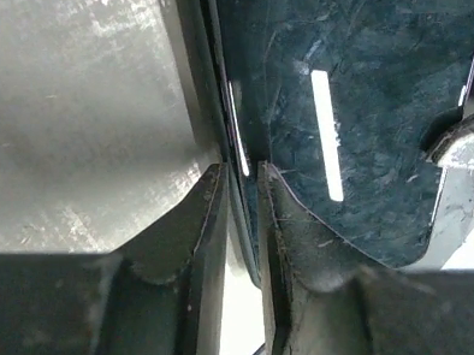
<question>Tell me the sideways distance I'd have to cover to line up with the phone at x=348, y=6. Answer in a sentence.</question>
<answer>The arm's lateral step to align the jaws with the phone is 28 mm to the right.</answer>
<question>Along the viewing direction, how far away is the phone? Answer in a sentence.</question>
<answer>Along the camera's viewing axis, the phone is 124 mm out.</answer>
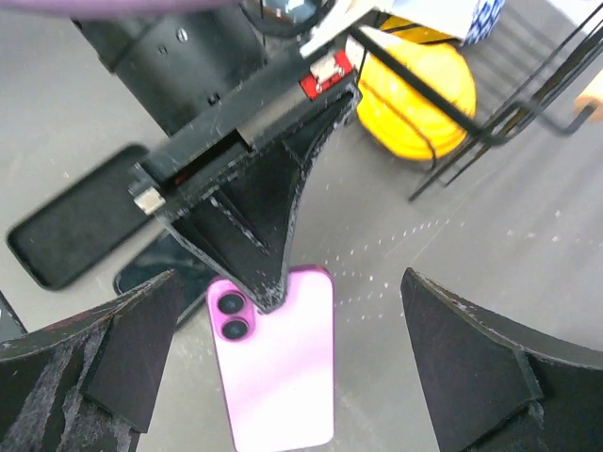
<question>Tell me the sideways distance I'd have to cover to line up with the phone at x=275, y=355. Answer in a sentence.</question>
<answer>The arm's lateral step to align the jaws with the phone at x=275, y=355 is 12 mm to the left.</answer>
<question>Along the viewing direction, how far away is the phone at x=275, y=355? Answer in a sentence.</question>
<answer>Along the camera's viewing axis, the phone at x=275, y=355 is 219 mm out.</answer>
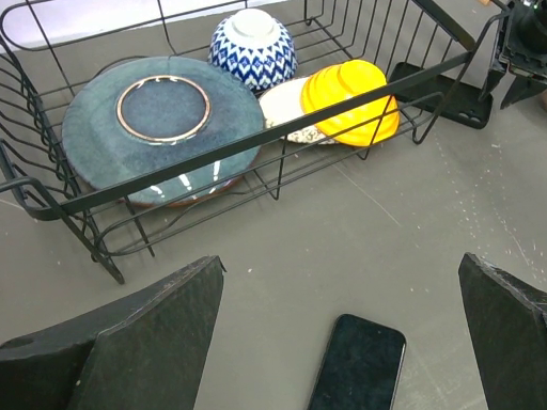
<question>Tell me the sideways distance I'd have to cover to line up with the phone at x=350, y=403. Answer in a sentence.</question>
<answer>The arm's lateral step to align the jaws with the phone at x=350, y=403 is 11 mm to the right.</answer>
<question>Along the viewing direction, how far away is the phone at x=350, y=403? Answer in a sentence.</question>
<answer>Along the camera's viewing axis, the phone at x=350, y=403 is 364 mm out.</answer>
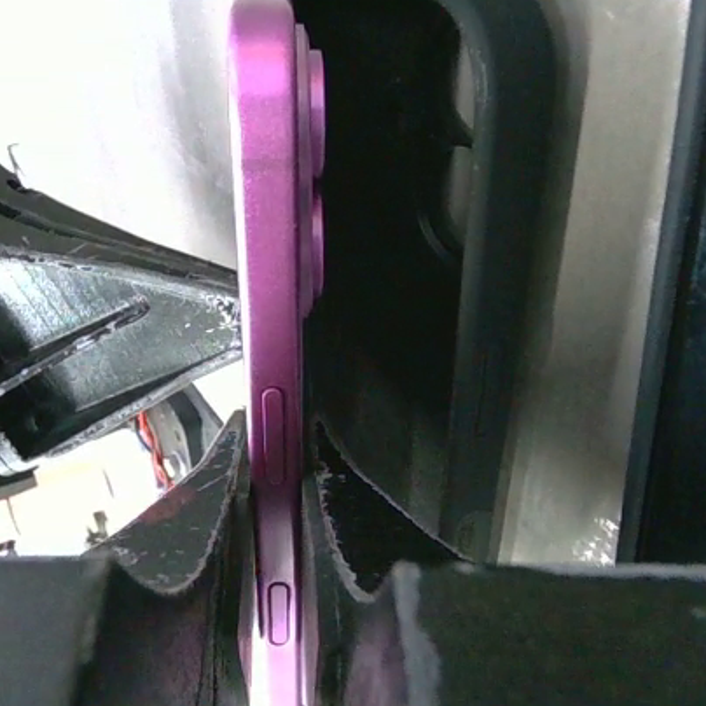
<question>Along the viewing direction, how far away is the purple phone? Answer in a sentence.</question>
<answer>Along the camera's viewing axis, the purple phone is 76 mm out.</answer>
